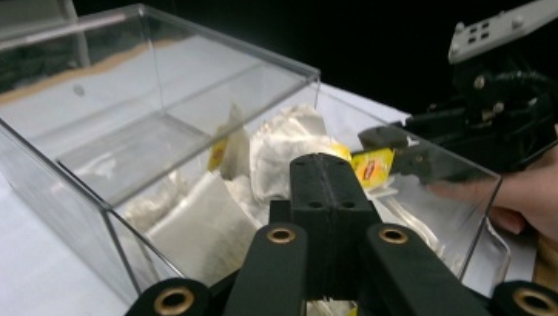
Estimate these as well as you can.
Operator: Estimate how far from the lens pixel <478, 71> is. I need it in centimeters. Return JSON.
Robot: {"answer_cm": 28.0}
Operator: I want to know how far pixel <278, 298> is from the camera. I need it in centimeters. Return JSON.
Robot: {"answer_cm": 6.0}
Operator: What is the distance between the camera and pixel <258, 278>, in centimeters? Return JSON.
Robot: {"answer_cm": 6.6}
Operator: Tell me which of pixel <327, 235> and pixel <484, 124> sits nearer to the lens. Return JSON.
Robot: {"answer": "pixel <327, 235>"}
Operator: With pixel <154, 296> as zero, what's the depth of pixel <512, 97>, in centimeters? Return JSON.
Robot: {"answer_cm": 21.9}
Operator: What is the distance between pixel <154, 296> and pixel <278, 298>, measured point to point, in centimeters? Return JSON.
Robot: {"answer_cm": 2.4}
